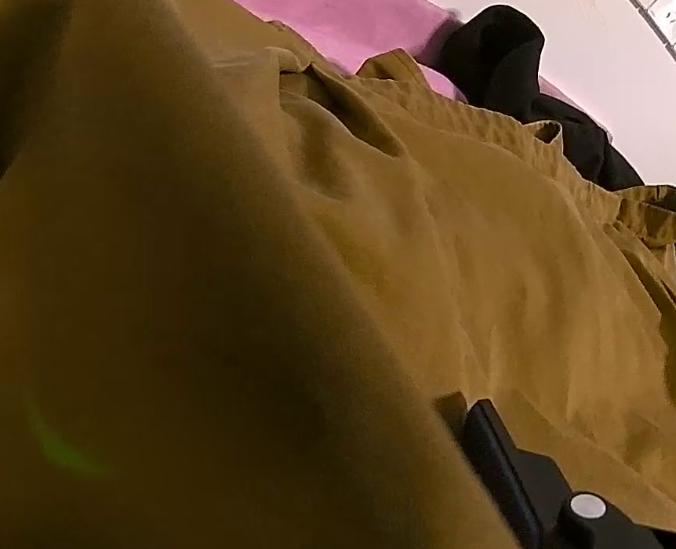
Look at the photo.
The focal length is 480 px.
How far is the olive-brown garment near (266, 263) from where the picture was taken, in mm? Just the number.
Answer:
57
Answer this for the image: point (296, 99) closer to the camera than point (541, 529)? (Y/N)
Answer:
N
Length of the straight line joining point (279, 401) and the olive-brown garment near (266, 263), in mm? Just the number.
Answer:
16
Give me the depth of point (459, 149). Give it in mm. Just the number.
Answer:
213
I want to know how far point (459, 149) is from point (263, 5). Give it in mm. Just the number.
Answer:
199
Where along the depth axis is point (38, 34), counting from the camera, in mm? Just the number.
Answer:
67
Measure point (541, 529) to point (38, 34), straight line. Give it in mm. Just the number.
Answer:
117
